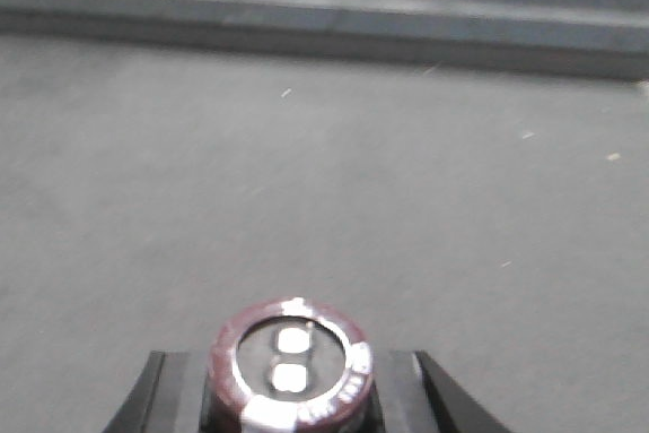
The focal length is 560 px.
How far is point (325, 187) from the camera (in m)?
0.586
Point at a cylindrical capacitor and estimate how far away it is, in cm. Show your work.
Pixel: (291, 363)
Edge pixels: (212, 413), (364, 413)
Size in the image = 364 - 212 = 152 px
Actual size ≈ 2.6 cm
Depth = focal length × actual size / size in the image = 560 × 2.6 / 152 = 9.6 cm
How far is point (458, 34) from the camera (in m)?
0.759
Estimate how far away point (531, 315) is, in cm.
45.7
